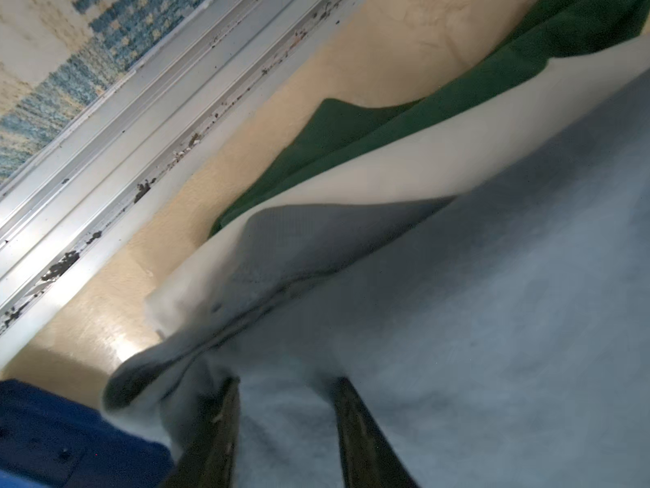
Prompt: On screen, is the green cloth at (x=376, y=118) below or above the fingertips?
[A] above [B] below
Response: A

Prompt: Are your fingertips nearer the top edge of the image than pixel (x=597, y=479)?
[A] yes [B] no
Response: A

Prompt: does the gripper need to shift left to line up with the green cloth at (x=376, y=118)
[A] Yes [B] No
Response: B

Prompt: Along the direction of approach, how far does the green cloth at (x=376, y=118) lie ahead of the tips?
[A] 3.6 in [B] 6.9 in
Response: A

